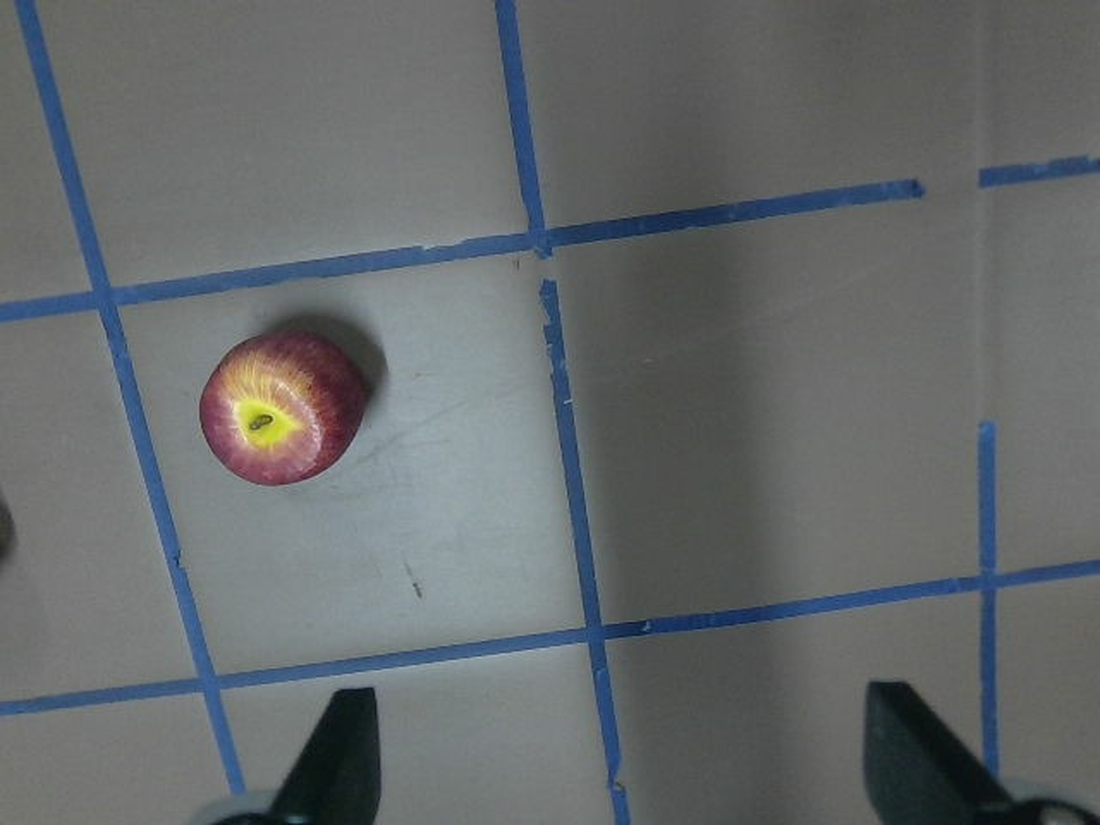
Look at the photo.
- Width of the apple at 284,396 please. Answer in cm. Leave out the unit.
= 8.3
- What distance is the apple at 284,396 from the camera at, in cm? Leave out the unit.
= 39.4
